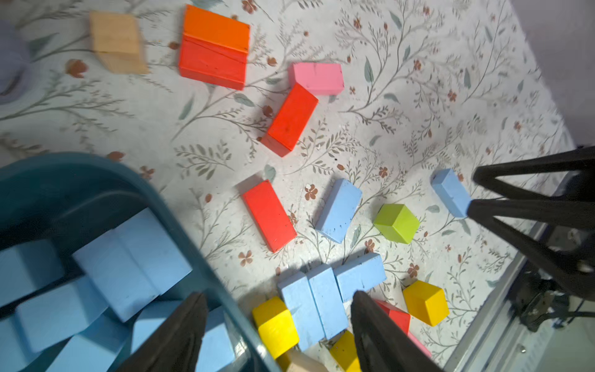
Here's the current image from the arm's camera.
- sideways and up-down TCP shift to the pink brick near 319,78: right: 0.038m / up: 0.082m
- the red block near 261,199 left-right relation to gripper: left
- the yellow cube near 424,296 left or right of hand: right
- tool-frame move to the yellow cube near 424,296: right: 0.160m / down: 0.123m / forward: 0.093m
